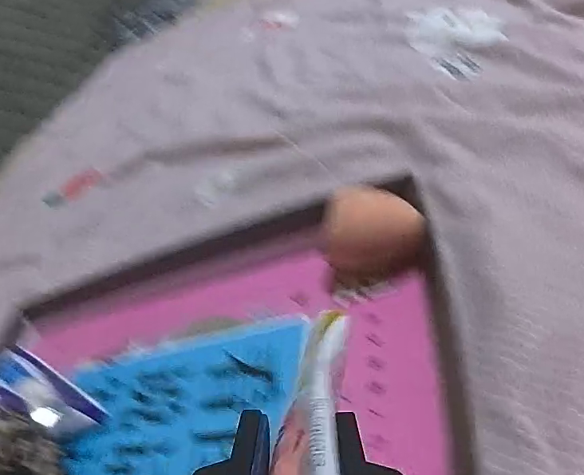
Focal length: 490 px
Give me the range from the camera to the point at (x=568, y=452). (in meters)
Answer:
The point at (x=568, y=452) sits 0.135 meters from the camera.
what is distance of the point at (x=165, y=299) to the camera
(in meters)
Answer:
Along the camera's viewing axis, the point at (x=165, y=299) is 0.300 meters out.
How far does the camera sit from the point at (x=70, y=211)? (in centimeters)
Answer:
From the viewpoint of this photo, the point at (x=70, y=211) is 47.1 centimeters away.
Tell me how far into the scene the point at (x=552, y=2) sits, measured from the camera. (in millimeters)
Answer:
Measured from the camera, the point at (x=552, y=2) is 388 millimeters away.
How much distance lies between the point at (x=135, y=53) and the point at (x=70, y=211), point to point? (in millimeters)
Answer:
In the real scene, the point at (x=135, y=53) and the point at (x=70, y=211) are separated by 545 millimeters, point to point.
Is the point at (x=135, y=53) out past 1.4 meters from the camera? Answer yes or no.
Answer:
No
